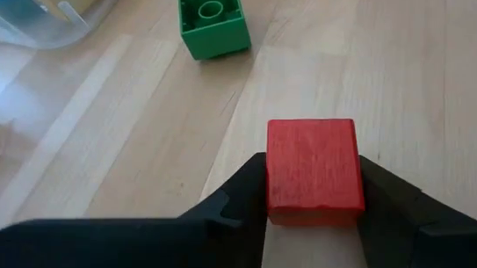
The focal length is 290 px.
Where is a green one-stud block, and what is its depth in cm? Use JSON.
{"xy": [213, 19], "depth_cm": 14.2}
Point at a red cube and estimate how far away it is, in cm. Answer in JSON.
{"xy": [312, 169], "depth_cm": 8.8}
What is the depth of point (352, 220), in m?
0.095
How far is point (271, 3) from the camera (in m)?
0.174
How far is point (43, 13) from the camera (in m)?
0.179
